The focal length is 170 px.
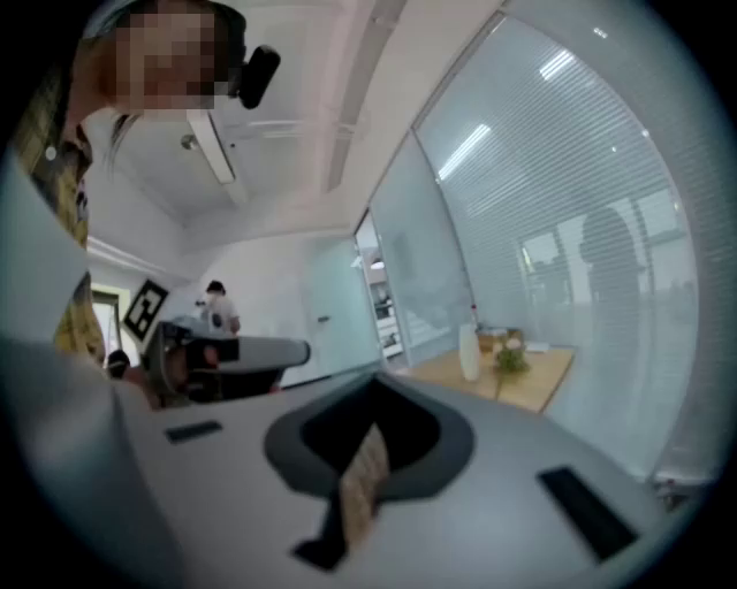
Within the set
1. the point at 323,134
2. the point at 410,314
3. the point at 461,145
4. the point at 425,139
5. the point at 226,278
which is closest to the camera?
the point at 461,145

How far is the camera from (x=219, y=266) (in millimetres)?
2279

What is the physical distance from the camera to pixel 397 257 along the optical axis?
5.739ft

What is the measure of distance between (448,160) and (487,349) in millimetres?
1153

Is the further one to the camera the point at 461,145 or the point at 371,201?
the point at 371,201

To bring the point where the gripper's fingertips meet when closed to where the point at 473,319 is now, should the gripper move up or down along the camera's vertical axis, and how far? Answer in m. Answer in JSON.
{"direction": "down", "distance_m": 0.111}

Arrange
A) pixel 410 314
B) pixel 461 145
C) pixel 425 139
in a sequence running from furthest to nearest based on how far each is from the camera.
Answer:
1. pixel 410 314
2. pixel 425 139
3. pixel 461 145

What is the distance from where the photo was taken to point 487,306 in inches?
34.86

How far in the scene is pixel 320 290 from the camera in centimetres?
271.6

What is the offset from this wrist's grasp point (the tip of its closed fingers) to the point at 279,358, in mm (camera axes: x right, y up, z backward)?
(-70, -3, -24)

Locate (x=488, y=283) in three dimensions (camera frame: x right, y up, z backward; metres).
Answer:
(0.653, 0.044, -0.859)

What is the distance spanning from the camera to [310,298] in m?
2.647

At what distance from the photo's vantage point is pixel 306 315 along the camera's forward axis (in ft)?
8.477

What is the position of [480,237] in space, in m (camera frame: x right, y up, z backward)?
(0.610, 0.302, -0.852)

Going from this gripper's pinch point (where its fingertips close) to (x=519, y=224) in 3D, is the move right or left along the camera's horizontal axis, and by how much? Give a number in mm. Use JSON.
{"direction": "right", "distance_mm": 694}

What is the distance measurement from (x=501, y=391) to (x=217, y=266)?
3523mm

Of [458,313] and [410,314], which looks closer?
[458,313]

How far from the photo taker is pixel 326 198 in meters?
3.084

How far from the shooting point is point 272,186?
8.805 ft

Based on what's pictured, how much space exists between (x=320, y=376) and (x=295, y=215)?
2.767 meters

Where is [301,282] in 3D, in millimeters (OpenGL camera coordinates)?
(-1118, 146, -2648)

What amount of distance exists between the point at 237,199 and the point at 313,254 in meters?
1.732

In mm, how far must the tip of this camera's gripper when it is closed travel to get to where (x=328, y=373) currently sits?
2771

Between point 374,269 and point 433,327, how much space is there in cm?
192.7

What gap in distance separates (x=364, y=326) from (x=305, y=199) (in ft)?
8.465

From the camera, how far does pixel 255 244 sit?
2.526 m

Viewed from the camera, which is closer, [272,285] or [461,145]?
[461,145]
